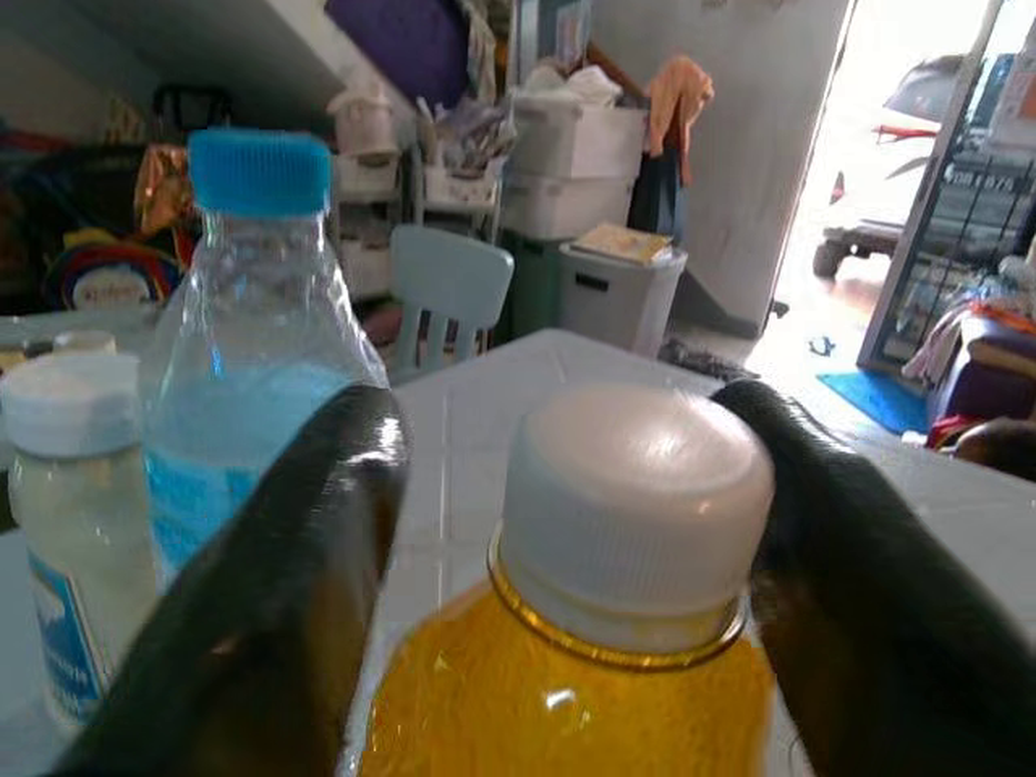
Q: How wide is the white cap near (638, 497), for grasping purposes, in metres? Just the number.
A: 0.028
